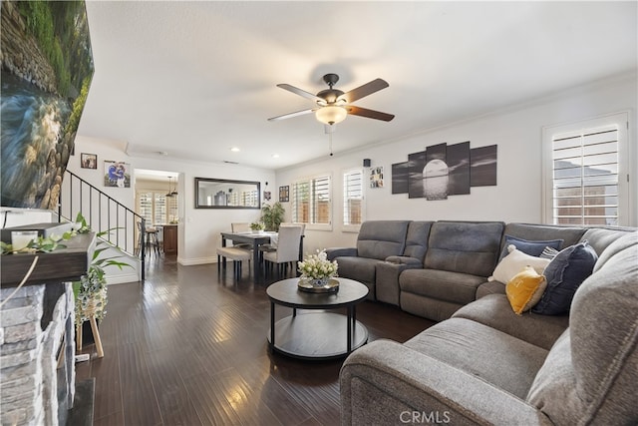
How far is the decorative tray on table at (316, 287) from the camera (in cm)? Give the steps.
Edges: (297, 286), (339, 285)
Actual size ≈ 36.5 cm
Apparent size = √((339 - 297)² + (286 - 285)²) = 42 px
Focal length ≈ 270 px
Distance from the camera = focal length · actual size / apparent size = 270 · 36.5 / 42 = 234.6 cm
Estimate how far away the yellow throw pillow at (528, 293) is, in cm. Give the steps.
Edges: (511, 309), (544, 276)
Actual size ≈ 29.4 cm
Apparent size = √((544 - 511)² + (309 - 276)²) = 47 px
Distance from the camera = focal length · actual size / apparent size = 270 · 29.4 / 47 = 168.9 cm
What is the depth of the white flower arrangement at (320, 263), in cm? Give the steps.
Edges: (298, 266), (338, 266)
Actual size ≈ 35.4 cm
Apparent size = 338 - 298 = 40 px
Distance from the camera = focal length · actual size / apparent size = 270 · 35.4 / 40 = 238.9 cm
